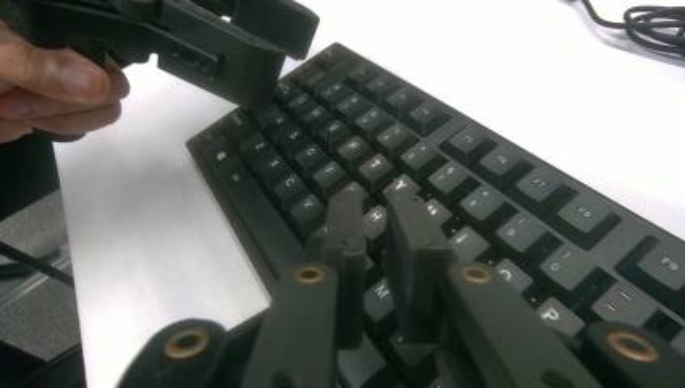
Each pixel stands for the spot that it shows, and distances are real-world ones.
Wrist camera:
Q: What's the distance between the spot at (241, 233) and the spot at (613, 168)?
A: 0.181 m.
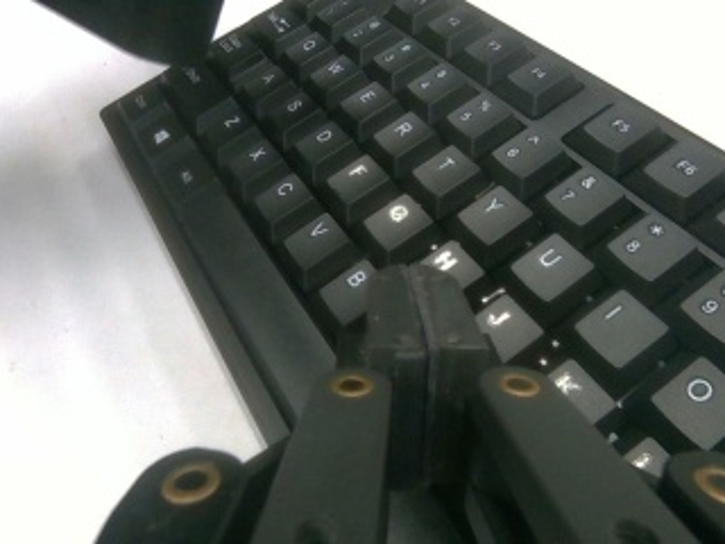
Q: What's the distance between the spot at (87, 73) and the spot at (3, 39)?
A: 0.074 m.
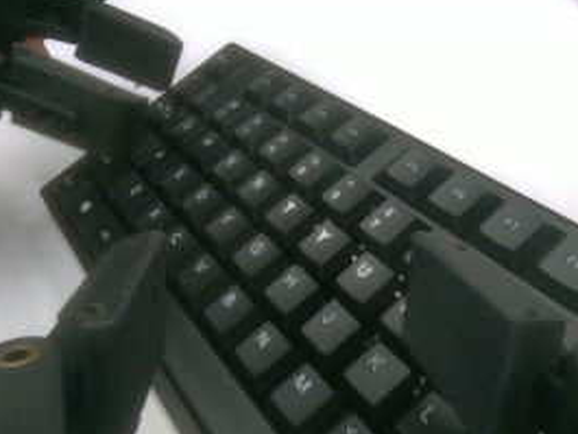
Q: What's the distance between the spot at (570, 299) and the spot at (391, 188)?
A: 0.063 m.
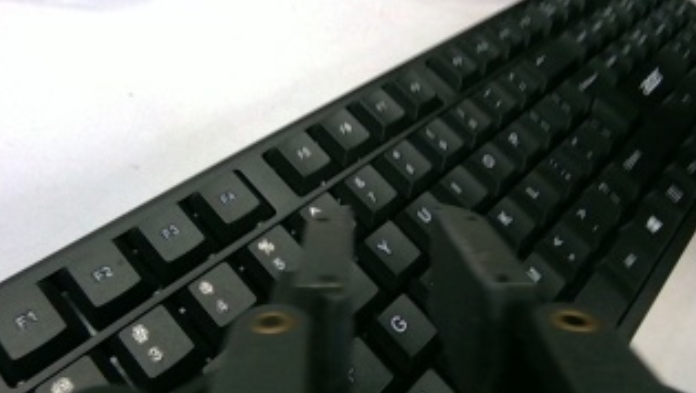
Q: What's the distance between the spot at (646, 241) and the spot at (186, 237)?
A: 0.160 m.
